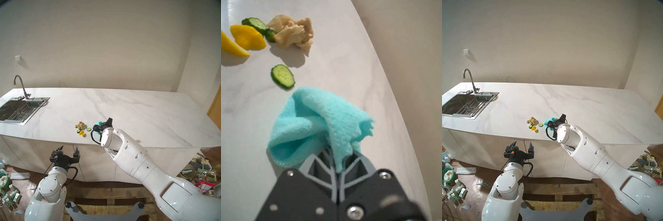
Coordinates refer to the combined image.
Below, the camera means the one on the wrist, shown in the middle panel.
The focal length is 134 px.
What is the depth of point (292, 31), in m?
0.158
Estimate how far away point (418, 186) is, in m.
0.545
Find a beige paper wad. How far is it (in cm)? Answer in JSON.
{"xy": [295, 33], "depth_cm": 16.1}
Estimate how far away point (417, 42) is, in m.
0.791
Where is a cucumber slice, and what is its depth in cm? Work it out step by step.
Position in the image: (283, 77)
Opposite edges: (275, 66), (291, 88)
Apparent size = sqrt((291 - 275)^2 + (88 - 66)^2) = 27 px
True size ≈ 3.1 cm
Depth = focal length * true size / apparent size = 134 * 3.1 / 27 = 15.4 cm
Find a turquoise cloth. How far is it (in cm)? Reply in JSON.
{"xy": [318, 122], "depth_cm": 10.6}
